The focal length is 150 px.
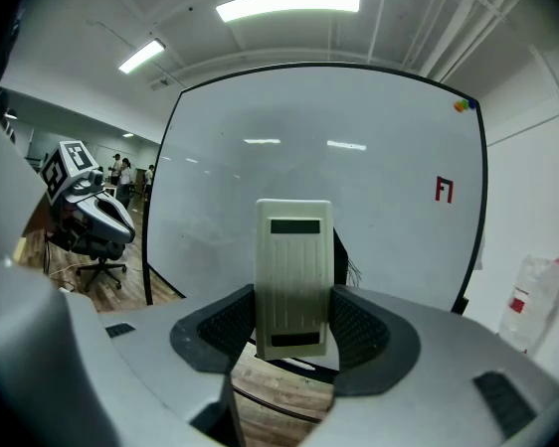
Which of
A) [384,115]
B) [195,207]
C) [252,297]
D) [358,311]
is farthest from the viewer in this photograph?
[195,207]

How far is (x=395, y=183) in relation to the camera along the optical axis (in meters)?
0.280

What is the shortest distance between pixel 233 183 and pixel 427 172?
51.6 centimetres

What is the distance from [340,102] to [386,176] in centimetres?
23.1

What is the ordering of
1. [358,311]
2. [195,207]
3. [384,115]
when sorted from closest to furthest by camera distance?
[358,311]
[384,115]
[195,207]

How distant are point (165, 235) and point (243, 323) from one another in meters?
0.676

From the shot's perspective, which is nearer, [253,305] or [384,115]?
[253,305]

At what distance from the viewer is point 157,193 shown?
592mm

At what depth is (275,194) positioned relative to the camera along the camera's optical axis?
38.3cm

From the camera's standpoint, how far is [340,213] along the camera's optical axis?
1.078 feet

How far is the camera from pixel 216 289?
46.9 cm

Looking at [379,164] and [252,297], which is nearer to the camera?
[252,297]

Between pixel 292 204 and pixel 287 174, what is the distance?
0.951ft

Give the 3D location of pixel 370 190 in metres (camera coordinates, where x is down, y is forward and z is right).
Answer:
(-0.074, 0.302, 0.207)

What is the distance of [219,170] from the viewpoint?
0.445 meters

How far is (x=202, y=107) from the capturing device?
0.480 metres

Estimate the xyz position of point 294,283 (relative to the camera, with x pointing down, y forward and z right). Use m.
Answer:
(0.040, 0.096, 0.010)

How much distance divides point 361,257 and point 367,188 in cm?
16.2

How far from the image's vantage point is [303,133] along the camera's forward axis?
348 millimetres

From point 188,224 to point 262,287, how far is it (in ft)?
1.705

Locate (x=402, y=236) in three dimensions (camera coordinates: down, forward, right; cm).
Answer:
(3.5, 28.1, 27.8)

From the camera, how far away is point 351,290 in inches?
3.29

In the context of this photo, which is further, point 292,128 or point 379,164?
point 292,128
